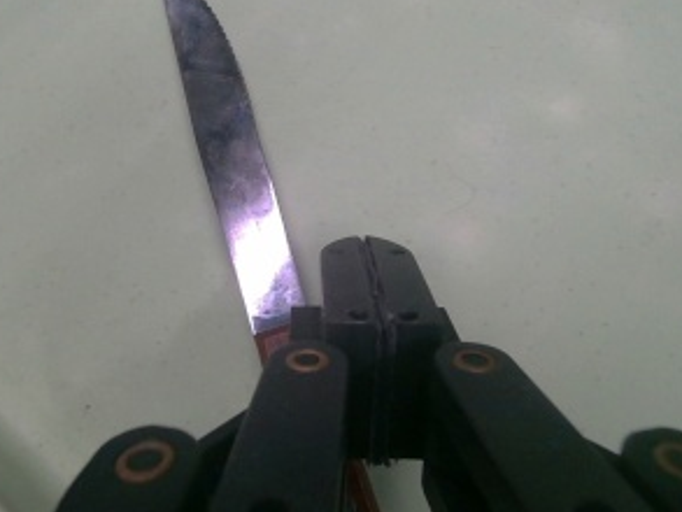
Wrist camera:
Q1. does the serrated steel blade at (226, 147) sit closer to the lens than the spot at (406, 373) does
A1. Nope

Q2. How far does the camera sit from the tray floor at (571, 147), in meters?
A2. Approx. 0.132 m

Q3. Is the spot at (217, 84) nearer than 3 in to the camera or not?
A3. Nope

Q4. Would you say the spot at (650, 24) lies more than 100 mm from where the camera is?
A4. Yep

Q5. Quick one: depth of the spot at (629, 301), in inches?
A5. Approx. 4.8 in

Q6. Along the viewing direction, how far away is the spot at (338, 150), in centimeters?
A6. Approx. 12.7 cm

